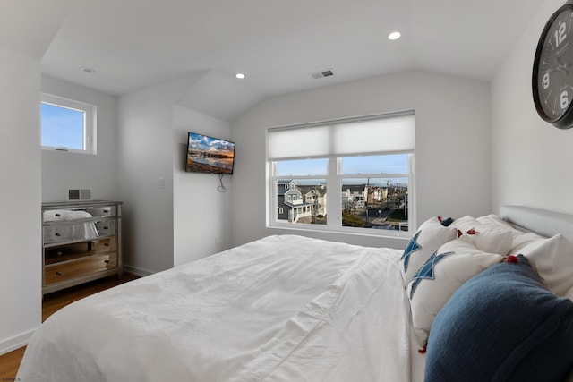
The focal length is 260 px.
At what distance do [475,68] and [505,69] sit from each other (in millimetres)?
312

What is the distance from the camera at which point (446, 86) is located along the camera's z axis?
2.77 metres

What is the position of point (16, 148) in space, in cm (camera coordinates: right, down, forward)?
(-212, -34, 201)

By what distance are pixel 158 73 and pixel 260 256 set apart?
2.55m

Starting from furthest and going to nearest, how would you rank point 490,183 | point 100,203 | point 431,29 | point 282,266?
point 100,203
point 490,183
point 431,29
point 282,266

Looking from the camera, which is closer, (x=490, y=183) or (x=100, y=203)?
(x=490, y=183)

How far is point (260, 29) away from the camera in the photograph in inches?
86.3

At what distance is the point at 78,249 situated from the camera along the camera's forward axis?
118 inches

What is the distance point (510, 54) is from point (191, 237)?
381 centimetres

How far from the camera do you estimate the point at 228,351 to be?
83 cm

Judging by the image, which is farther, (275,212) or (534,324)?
(275,212)

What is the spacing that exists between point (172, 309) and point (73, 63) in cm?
309

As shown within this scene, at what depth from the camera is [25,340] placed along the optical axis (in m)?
2.05

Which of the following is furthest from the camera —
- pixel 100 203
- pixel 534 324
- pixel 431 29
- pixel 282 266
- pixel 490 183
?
pixel 100 203

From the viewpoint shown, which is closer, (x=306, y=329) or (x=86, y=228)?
(x=306, y=329)

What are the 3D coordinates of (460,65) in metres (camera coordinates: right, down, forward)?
(1.69, -1.21, 2.48)

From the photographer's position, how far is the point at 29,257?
2094mm

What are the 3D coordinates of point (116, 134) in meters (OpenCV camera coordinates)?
(-2.50, -0.83, 3.77)

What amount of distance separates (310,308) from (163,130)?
10.1 feet

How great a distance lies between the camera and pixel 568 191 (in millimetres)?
1301

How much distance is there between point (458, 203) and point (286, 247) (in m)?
1.95

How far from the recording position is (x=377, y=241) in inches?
122

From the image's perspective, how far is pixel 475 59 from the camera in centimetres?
229
